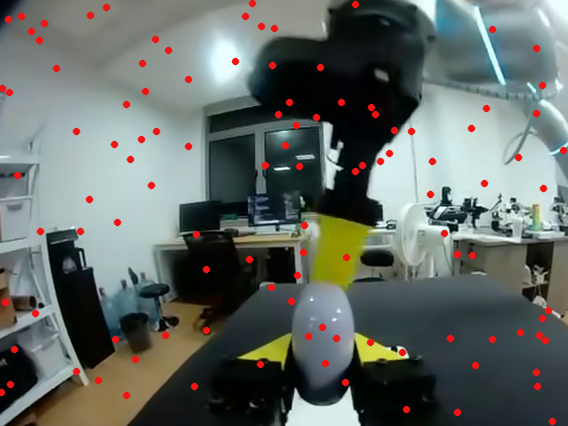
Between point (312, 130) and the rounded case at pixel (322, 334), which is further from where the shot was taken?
Point (312, 130).

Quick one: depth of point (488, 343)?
24.1 cm.

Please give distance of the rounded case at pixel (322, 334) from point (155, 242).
289.2 cm.

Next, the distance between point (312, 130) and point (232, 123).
114.5 cm.

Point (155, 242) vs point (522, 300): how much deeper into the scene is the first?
221.3 cm.

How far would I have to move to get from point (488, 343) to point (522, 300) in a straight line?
24.3 cm.

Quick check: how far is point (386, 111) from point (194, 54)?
252.8 cm.

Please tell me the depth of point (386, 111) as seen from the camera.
12.3 cm.

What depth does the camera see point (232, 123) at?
330.5 cm.

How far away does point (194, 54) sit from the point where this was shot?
193.4 cm.

